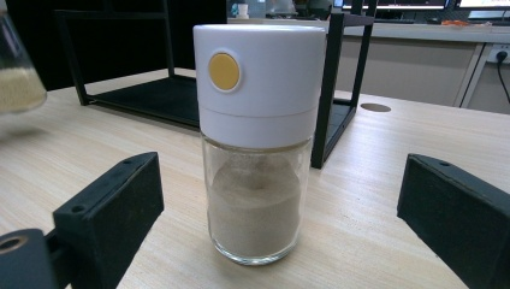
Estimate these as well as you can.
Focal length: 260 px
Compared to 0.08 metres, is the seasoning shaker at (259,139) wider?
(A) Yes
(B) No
B
